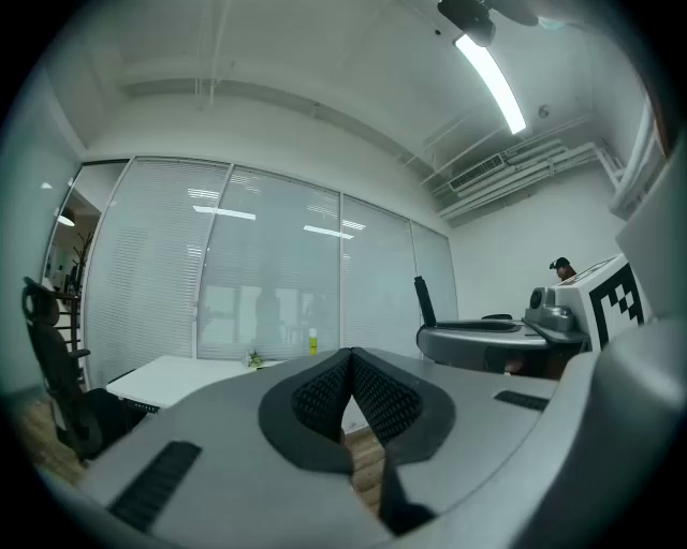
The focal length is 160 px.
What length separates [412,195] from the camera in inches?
92.66

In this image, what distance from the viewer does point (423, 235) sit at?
2.26m

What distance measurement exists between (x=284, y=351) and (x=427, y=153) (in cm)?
317.6

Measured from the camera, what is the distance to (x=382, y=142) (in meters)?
2.10

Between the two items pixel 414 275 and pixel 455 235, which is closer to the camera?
pixel 414 275

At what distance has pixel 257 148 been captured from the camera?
124.6 centimetres

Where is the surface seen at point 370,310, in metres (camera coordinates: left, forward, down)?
(-0.244, 1.519, 0.365)

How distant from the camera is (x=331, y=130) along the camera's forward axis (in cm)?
178.9

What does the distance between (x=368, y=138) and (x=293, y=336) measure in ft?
9.19

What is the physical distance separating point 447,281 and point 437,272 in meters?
0.30

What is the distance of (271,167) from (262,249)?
2.655ft

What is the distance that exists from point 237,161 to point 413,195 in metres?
2.43

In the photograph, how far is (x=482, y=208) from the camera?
7.526 ft

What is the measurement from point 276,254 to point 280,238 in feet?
0.46

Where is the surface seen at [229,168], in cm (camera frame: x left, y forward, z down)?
(100.6, 108.5, -90.0)

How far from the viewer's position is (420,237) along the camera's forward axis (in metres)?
2.20

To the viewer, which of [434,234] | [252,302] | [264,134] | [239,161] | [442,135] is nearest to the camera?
[252,302]

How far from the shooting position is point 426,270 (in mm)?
2107

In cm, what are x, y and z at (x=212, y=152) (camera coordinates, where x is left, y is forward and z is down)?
(121.0, 101.7, -108.9)

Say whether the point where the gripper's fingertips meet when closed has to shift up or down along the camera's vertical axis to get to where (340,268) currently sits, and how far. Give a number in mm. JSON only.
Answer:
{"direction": "up", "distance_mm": 88}

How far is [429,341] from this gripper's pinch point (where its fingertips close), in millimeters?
75

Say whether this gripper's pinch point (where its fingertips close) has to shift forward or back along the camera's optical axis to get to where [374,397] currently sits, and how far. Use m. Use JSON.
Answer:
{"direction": "back", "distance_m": 0.032}

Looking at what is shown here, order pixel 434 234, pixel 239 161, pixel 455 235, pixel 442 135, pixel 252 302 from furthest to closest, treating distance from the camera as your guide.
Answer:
pixel 455 235, pixel 434 234, pixel 442 135, pixel 239 161, pixel 252 302

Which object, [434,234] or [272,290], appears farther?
[434,234]

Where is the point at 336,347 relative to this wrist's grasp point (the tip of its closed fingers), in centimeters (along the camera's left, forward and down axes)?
(8.2, 117.1, 58.0)

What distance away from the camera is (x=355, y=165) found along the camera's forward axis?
185.0cm
